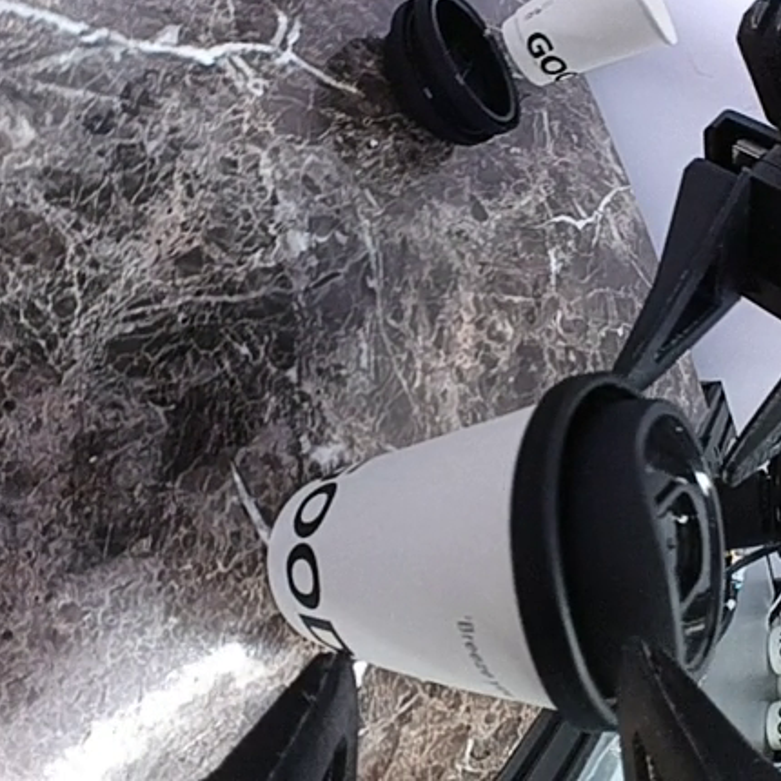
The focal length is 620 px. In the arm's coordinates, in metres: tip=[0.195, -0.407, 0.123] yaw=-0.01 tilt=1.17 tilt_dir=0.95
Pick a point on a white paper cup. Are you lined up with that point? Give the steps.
White paper cup: pixel (602, 17)
Spot straight below the gripper: (183, 637)
Gap right in the image ≈ 0.169 m
Gap up in the image ≈ 0.376 m
Image right, in the arm's axes = (cos(yaw), sin(yaw)) = (cos(-0.01), sin(-0.01)) = (1.000, -0.010)
Image up, in the arm's axes = (-sin(yaw), cos(yaw)) = (0.010, 1.000)
Move = gap right · image right + gap up · image up = 0.169 · (1.000, -0.010) + 0.376 · (0.010, 1.000) = (0.173, 0.374) m
Goal = tip + move = (0.195, -0.407) + (0.173, 0.374) = (0.368, -0.033) m
Distance to move = √(0.173² + 0.374²) = 0.412 m
Lined up (within 0.02 m)? 0.412 ≥ 0.02, so no
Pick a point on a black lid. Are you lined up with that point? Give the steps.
Black lid: pixel (447, 73)
Spot straight below the gripper: (183, 637)
Gap right in the image ≈ 0.063 m
Gap up in the image ≈ 0.244 m
Image right, in the arm's axes = (cos(yaw), sin(yaw)) = (cos(-0.01), sin(-0.01)) = (1.000, -0.010)
Image up, in the arm's axes = (-sin(yaw), cos(yaw)) = (0.010, 1.000)
Move = gap right · image right + gap up · image up = 0.063 · (1.000, -0.010) + 0.244 · (0.010, 1.000) = (0.065, 0.243) m
Goal = tip + move = (0.195, -0.407) + (0.065, 0.243) = (0.260, -0.164) m
Distance to move = √(0.065² + 0.243²) = 0.252 m
Lined up (within 0.02 m)? 0.252 ≥ 0.02, so no
